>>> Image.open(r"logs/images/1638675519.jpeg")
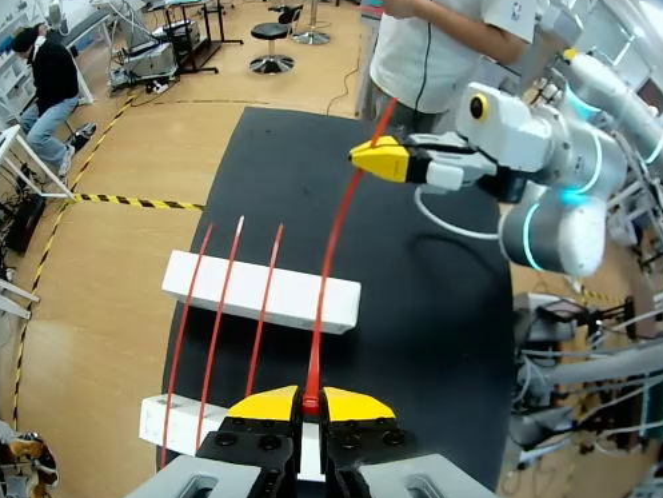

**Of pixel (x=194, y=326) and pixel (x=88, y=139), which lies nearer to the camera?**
pixel (x=194, y=326)

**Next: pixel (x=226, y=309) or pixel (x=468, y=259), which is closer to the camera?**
pixel (x=226, y=309)

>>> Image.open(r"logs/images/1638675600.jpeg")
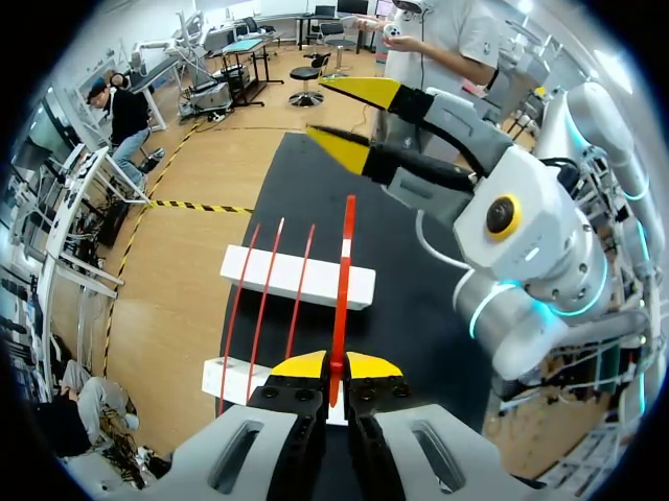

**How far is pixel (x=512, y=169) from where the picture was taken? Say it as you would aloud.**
ninety-four millimetres

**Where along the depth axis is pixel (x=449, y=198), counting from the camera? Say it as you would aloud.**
one hundred forty-two millimetres

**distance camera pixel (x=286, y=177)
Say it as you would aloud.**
five hundred eighty-one millimetres

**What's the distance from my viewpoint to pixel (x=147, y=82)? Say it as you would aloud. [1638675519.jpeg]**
one thousand seven hundred thirty-four millimetres

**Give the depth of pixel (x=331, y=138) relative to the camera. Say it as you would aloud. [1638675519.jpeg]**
six hundred forty-seven millimetres

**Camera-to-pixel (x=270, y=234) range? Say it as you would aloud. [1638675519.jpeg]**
five hundred twenty-three millimetres

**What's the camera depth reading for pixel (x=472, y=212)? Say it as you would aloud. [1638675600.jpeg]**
one hundred twenty-eight millimetres

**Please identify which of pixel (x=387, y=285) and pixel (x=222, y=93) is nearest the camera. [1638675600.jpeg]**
pixel (x=387, y=285)

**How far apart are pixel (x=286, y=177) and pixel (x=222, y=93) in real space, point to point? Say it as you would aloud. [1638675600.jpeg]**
two thousand sixty-three millimetres

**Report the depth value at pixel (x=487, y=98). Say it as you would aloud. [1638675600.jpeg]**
one thousand sixteen millimetres

